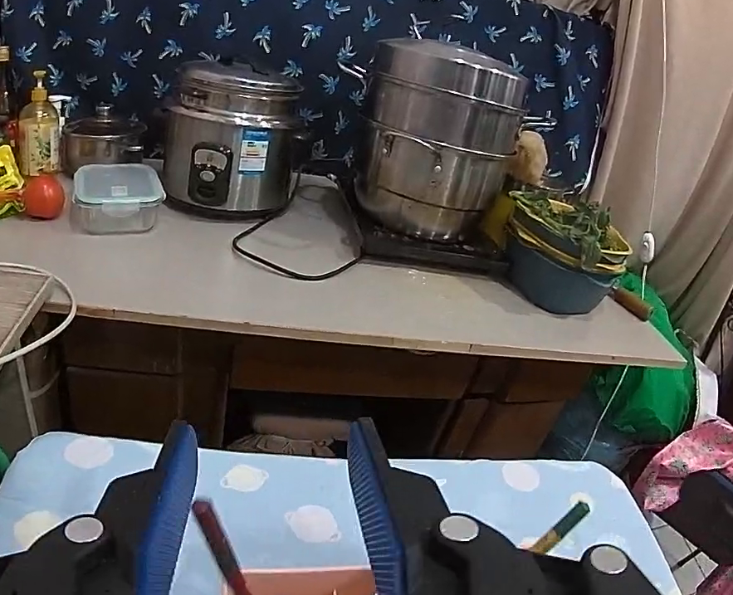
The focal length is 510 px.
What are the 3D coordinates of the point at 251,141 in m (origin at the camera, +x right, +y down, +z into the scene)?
(-0.186, -0.261, 0.807)

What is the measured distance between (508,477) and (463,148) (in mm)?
509

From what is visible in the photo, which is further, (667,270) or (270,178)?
(667,270)

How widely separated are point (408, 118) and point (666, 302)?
41.62 inches

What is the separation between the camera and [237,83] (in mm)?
772

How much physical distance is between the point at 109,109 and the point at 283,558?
36.54 inches

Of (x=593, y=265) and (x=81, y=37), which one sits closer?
(x=593, y=265)

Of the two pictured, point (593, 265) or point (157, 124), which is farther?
point (157, 124)

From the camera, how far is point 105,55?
0.931 meters

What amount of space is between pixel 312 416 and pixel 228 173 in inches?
24.26

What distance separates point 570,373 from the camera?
944 millimetres

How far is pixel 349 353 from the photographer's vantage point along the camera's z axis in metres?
0.793

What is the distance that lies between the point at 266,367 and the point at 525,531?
469mm

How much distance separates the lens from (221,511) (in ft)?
1.357

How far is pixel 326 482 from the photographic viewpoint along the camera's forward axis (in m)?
0.472

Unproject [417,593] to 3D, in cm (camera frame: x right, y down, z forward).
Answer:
(1.0, 4.6, 7.0)

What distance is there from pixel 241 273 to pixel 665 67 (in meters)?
1.066

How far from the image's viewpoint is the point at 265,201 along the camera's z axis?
89.3cm

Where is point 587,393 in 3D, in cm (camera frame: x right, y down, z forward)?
(49.6, 20.7, 104.5)

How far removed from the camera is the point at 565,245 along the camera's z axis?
78.0 centimetres

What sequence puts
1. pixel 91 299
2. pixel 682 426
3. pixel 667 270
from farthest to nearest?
1. pixel 667 270
2. pixel 682 426
3. pixel 91 299

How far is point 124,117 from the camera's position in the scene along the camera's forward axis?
939 mm

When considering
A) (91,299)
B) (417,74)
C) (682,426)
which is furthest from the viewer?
(682,426)
